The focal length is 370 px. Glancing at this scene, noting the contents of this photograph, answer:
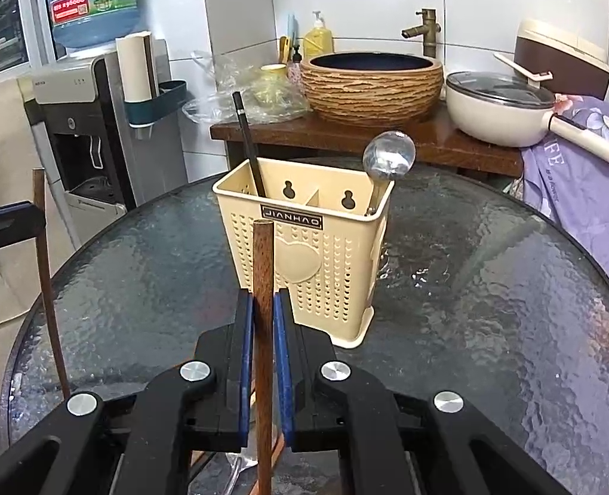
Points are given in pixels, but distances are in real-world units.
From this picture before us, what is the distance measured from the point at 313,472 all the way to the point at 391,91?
0.75 m

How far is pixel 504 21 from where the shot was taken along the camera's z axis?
2.811 feet

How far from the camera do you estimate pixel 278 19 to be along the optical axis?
3.641 ft

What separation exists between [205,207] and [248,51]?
27.16 inches

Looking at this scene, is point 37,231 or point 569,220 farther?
point 569,220

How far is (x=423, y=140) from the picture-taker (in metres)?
0.77

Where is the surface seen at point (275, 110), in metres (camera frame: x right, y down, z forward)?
(-0.072, -0.358, 0.912)

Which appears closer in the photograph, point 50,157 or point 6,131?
point 6,131

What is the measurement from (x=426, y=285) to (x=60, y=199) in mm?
1123

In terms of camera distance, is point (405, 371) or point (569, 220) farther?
point (569, 220)

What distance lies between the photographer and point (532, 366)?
30.9cm

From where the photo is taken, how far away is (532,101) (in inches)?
24.52

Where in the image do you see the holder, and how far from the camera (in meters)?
(309, 249), 0.296 meters

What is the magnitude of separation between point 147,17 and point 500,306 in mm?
1101

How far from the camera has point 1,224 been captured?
0.457 feet

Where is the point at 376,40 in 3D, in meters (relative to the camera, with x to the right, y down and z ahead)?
(0.254, -0.662, 1.050)

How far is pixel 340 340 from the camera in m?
0.36

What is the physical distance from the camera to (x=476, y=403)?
0.951 feet
